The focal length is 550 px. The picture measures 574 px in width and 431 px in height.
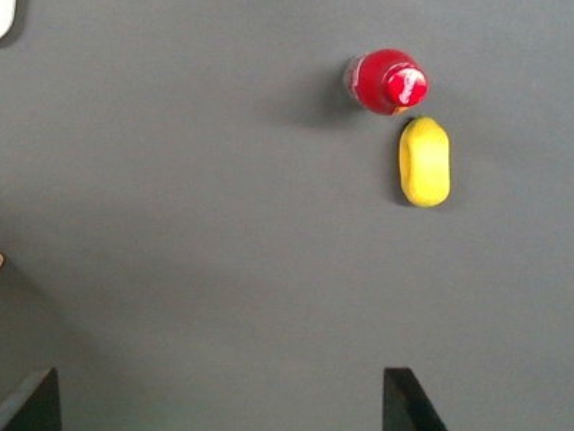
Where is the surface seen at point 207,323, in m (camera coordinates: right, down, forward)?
(-0.086, 0.115, 0.593)

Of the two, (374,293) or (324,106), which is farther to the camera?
(374,293)

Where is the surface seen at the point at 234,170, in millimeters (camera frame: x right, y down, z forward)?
(-53, -46, 552)

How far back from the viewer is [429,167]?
1.662 ft

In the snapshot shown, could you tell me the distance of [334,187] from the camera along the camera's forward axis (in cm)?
55.7

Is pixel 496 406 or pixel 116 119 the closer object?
pixel 116 119

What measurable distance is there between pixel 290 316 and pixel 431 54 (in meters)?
0.299

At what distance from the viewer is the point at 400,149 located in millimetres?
536

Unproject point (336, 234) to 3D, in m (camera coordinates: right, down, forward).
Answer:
(0.049, 0.019, 0.569)

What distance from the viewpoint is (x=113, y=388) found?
0.612 meters

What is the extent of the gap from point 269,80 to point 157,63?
110mm

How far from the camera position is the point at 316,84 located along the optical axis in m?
0.531

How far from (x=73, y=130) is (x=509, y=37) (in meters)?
0.432

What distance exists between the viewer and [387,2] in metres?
0.513

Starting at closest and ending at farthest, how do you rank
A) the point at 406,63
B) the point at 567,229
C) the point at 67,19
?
the point at 406,63, the point at 67,19, the point at 567,229

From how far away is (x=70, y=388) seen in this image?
61.3cm

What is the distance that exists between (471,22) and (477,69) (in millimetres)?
44

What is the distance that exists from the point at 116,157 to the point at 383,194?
0.272m

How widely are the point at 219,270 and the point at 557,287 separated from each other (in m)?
0.348

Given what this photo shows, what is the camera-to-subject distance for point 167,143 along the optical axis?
54.4 centimetres

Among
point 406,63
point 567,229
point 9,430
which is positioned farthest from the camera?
point 567,229

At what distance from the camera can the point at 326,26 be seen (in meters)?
0.518

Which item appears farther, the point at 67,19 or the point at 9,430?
the point at 67,19
